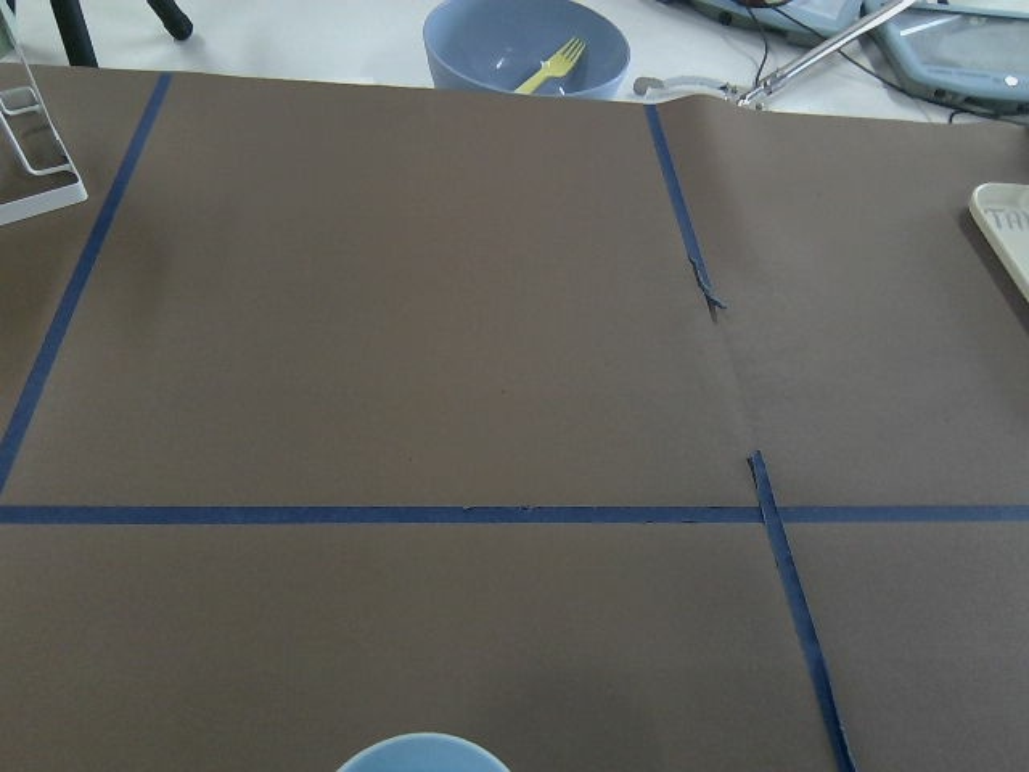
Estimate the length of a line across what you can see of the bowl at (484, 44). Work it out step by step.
Actual size ≈ 19.7 cm
Edge pixels: (422, 38), (629, 52)
Apparent size = √((629 - 422)² + (52 - 38)²) = 207 px
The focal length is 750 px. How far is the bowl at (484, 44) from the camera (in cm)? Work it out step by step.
Distance from the camera = focal length × actual size / apparent size = 750 × 19.7 / 207 = 71.4 cm
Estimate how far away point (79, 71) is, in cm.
58.6
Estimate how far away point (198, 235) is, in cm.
49.1
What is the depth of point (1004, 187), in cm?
60.3
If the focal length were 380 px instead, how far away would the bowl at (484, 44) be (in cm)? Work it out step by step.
Distance from the camera = focal length × actual size / apparent size = 380 × 19.7 / 207 = 36.2 cm
